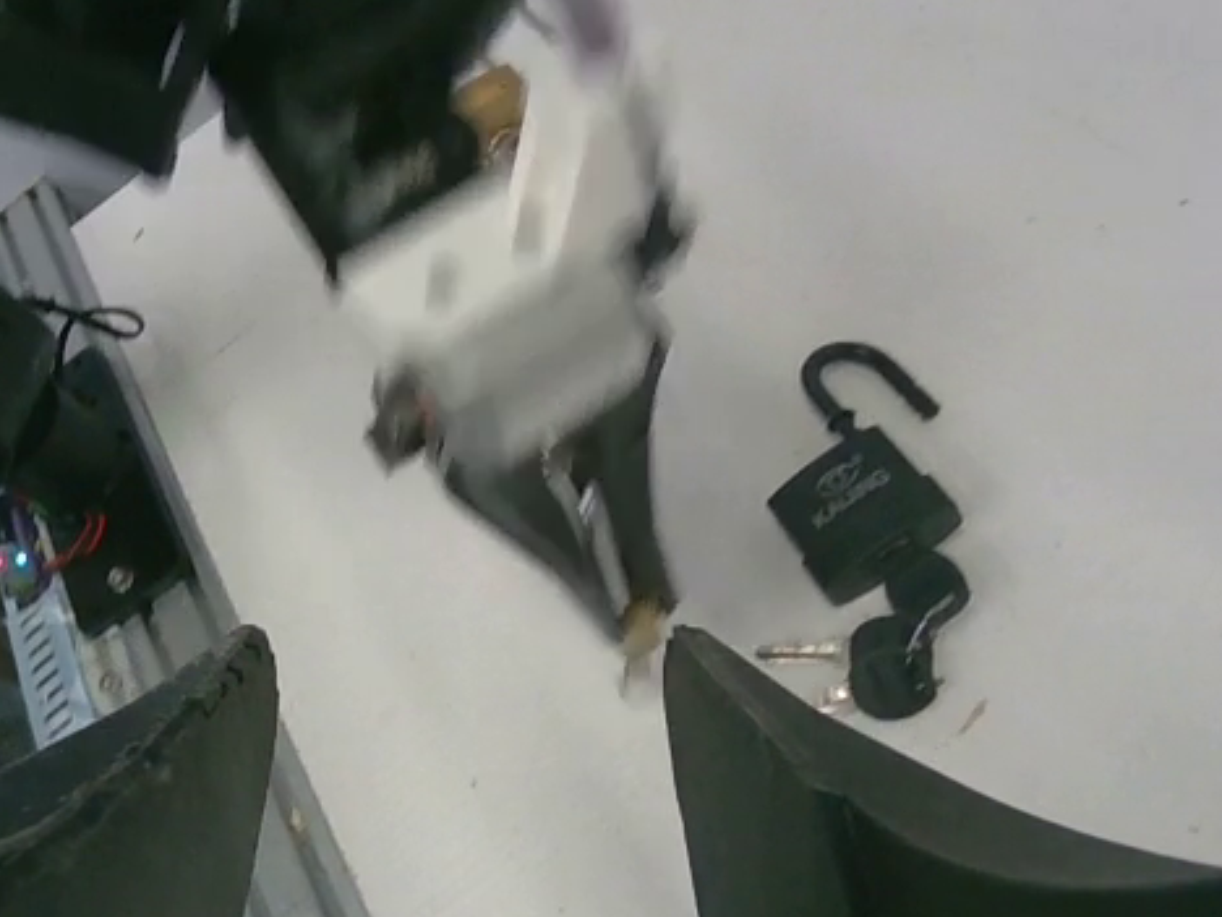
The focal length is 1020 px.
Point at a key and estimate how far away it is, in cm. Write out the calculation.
Position in the image: (891, 683)
Endpoints: (875, 716), (890, 615)
Apparent size = √((890 - 875)² + (716 - 615)²) = 102 px
True size ≈ 3.7 cm
Distance = focal length × true size / apparent size = 1020 × 3.7 / 102 = 37.0 cm
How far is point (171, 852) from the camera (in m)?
0.10
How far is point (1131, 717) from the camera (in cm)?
33.8
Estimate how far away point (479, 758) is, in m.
0.42
